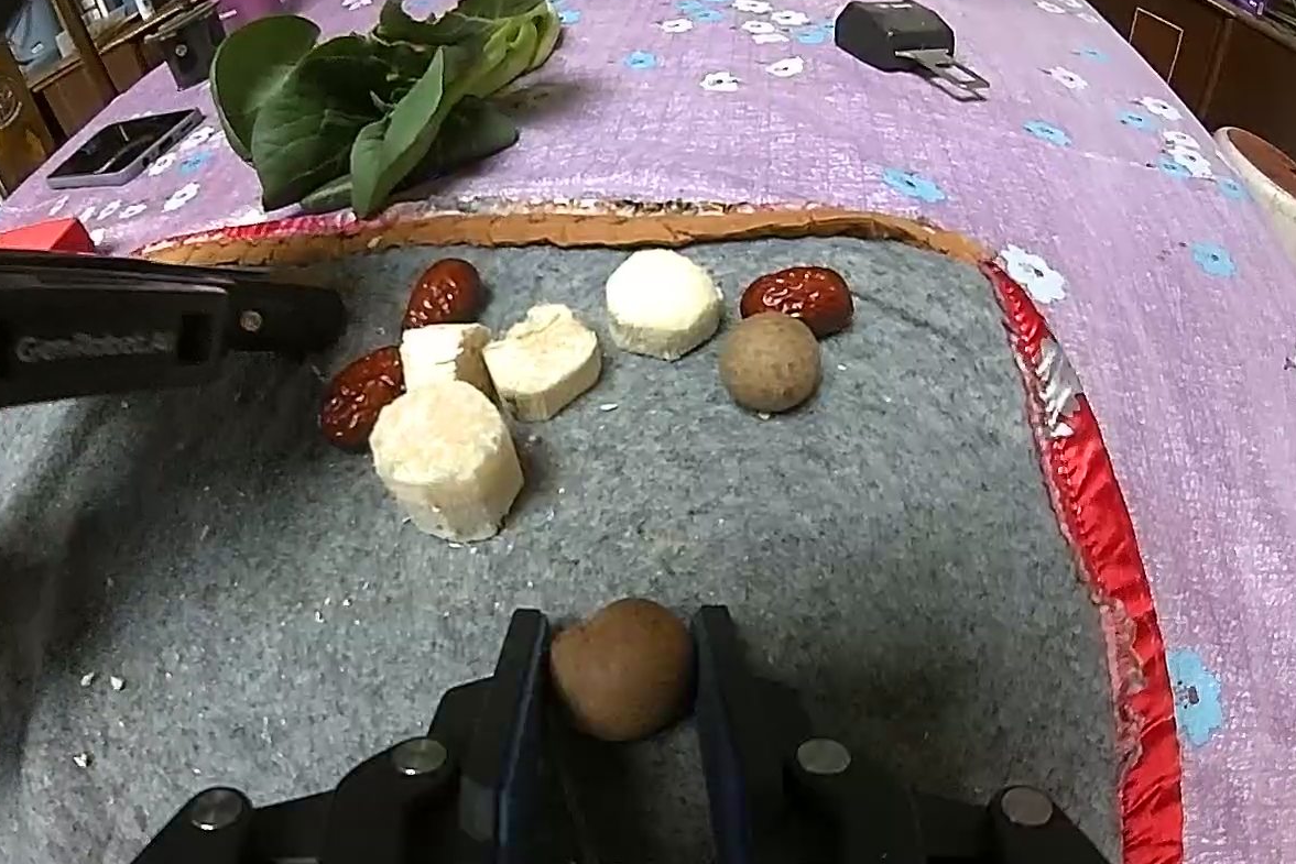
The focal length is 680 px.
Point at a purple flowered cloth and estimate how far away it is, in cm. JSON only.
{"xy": [698, 72], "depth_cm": 26.9}
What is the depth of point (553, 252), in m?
0.185
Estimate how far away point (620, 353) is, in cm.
16.4
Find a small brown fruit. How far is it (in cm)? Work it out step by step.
Location: (624, 668)
Endpoints: (564, 702), (691, 638)
Span in pixels = sqrt((691 - 564)^2 + (702 - 638)^2) = 142 px
Actual span: about 2.3 cm
Distance = focal length * actual span / span in pixels = 680 * 2.3 / 142 = 11.0 cm
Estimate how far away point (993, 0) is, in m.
0.318
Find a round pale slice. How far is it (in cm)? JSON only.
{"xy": [442, 445], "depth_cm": 12.4}
